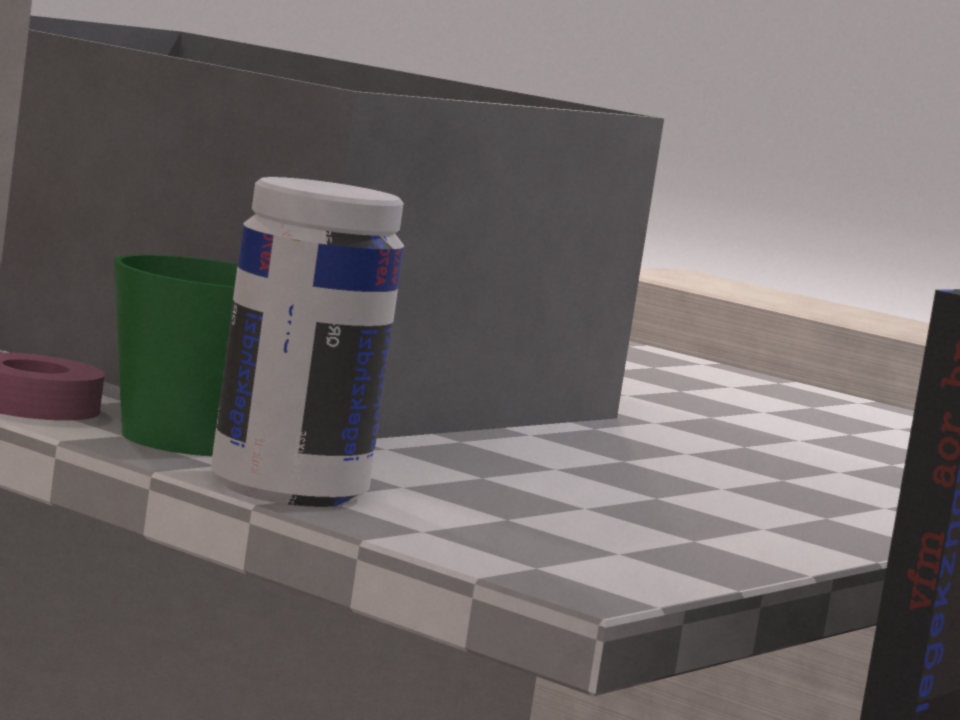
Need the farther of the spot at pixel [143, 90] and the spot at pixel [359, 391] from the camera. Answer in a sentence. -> The spot at pixel [143, 90] is more distant.
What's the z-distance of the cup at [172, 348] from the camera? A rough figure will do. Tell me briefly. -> Depth: 1102mm.
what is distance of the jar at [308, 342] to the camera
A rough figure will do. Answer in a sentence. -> That's 1029mm.
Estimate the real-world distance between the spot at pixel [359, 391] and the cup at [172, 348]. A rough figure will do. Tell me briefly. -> About 107mm apart.
